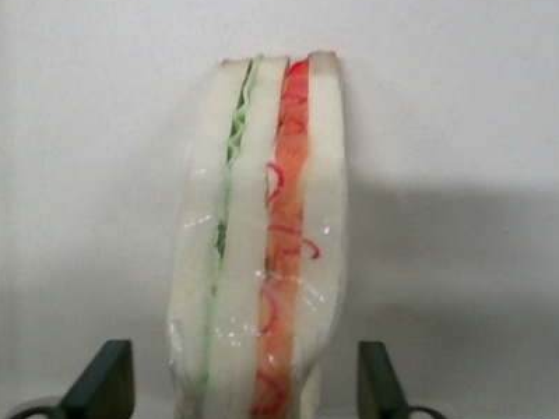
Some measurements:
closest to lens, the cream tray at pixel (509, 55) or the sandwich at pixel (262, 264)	sandwich
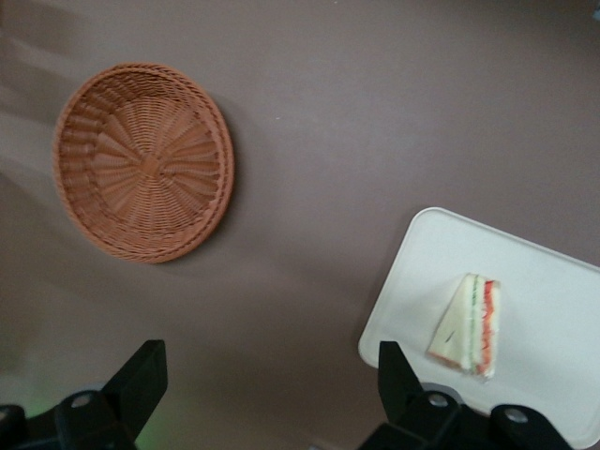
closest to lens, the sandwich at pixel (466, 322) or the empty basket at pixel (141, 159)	sandwich
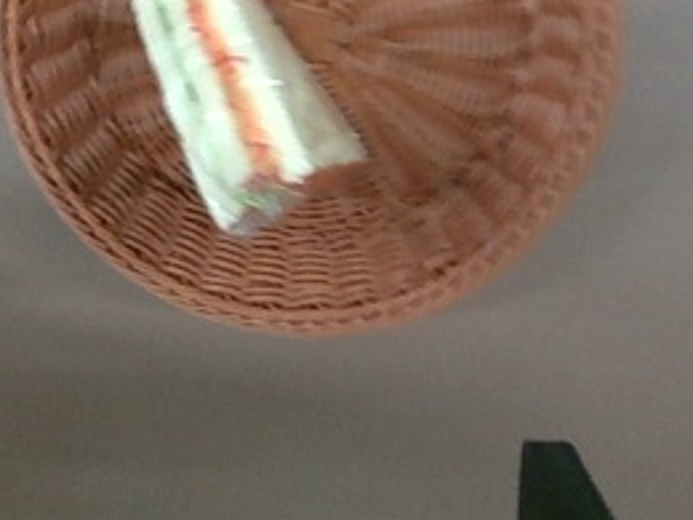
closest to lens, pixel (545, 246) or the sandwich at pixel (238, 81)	sandwich at pixel (238, 81)
